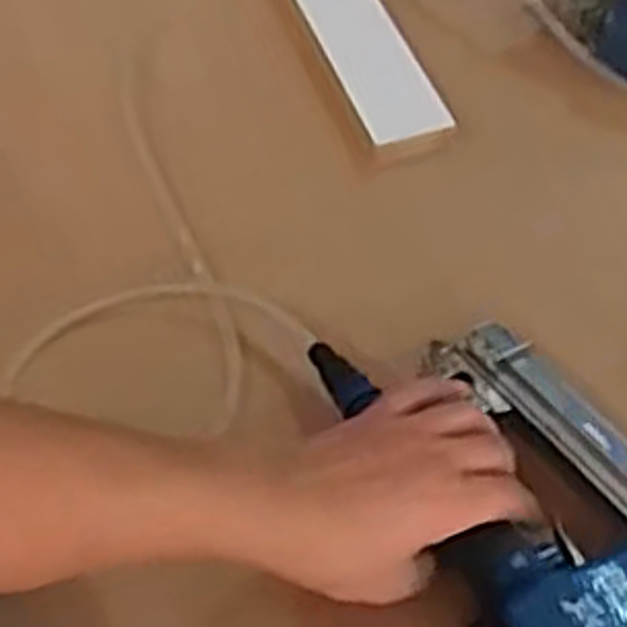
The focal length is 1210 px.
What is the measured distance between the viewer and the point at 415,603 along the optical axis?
0.64m

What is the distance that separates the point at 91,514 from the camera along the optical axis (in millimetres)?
504

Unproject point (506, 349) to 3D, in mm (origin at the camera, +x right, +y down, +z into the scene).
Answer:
(115, 22, 726)

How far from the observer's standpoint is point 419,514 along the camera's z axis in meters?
0.60

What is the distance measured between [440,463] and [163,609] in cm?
17.4

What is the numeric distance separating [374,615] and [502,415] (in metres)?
0.14

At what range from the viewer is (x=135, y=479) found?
0.52m

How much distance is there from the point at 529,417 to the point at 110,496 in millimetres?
285

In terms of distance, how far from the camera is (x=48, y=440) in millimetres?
493

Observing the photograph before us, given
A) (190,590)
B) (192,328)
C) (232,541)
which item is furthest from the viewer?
(192,328)

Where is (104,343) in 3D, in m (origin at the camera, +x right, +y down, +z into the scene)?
(-0.139, 0.020, 0.797)

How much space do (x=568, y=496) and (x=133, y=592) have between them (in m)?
0.24

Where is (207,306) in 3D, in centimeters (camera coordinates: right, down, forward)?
(-7.0, -0.5, 79.3)

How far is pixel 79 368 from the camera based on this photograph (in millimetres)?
794

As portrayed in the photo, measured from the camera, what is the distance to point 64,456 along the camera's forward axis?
49.6 cm

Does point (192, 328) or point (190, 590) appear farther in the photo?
point (192, 328)

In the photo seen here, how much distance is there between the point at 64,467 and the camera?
49.6 cm

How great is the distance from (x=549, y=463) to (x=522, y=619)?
12.7 cm

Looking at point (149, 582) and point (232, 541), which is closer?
point (232, 541)

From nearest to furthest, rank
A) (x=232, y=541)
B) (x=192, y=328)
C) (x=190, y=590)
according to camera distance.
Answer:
1. (x=232, y=541)
2. (x=190, y=590)
3. (x=192, y=328)

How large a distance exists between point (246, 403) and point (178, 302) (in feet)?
0.28

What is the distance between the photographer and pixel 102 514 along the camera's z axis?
507mm

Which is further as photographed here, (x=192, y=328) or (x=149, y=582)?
(x=192, y=328)
